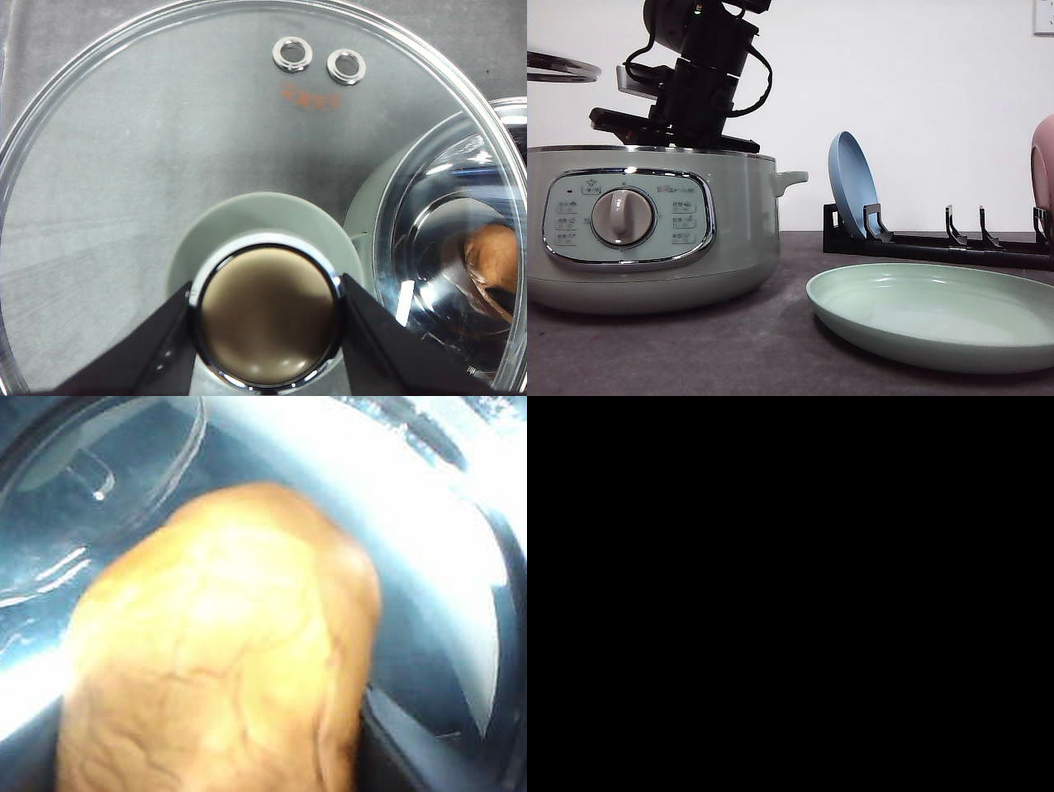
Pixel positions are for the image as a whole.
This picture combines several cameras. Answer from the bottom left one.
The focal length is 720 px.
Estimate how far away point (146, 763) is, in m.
0.093
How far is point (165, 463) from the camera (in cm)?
16.6
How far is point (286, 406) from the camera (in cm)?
16.5
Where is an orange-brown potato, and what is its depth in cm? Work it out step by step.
Position in the image: (219, 696)
Edge pixels: (64, 694), (358, 716)
Span in the image = √((358 - 64)² + (716 - 694)²) = 295 px
Real span ≈ 4.2 cm
Depth = focal length · real span / span in the image = 720 · 4.2 / 295 = 10.3 cm
